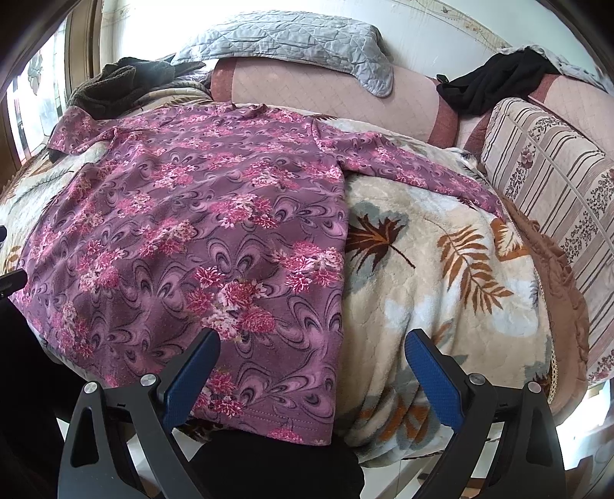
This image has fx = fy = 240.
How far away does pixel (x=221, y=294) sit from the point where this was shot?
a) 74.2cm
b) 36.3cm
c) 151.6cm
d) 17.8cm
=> d
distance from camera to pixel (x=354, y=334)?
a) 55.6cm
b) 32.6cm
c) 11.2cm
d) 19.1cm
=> d
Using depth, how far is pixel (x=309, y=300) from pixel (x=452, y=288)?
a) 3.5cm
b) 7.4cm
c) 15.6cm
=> c
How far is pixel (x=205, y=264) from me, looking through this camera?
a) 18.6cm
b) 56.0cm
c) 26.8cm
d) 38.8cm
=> a
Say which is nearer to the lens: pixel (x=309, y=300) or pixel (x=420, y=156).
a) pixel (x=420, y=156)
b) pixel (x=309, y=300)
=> b
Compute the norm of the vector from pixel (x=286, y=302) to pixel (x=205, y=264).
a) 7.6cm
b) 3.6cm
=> a
